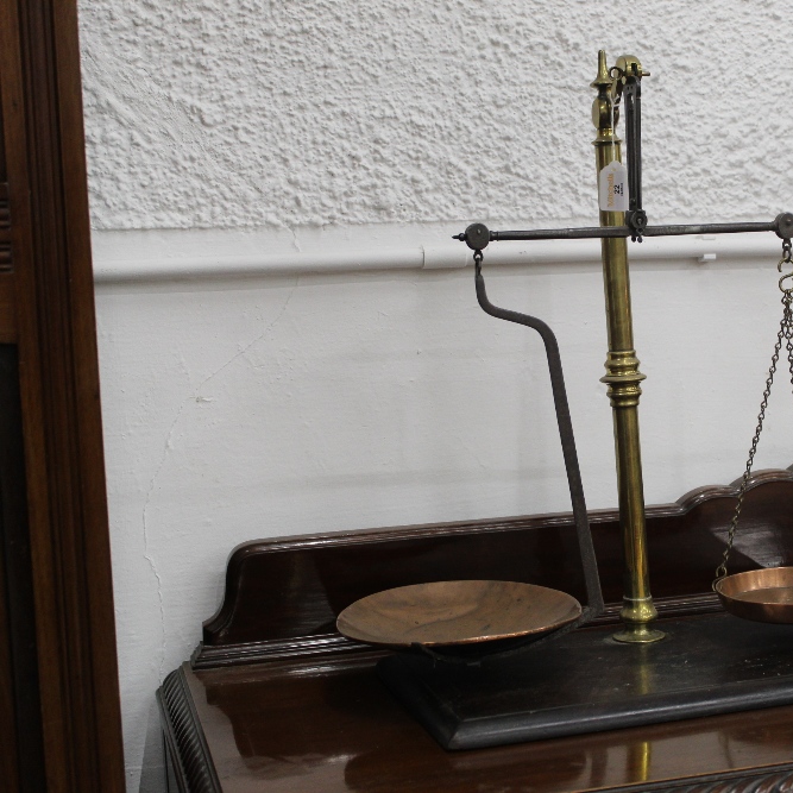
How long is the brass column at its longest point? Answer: 0.62 meters.
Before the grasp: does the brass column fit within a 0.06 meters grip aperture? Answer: Yes.
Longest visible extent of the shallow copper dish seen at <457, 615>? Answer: 0.25 meters.
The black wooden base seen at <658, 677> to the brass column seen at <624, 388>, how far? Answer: 0.31 meters.
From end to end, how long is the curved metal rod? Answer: 0.40 meters.
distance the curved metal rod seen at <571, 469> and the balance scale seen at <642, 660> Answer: 0.21 meters.
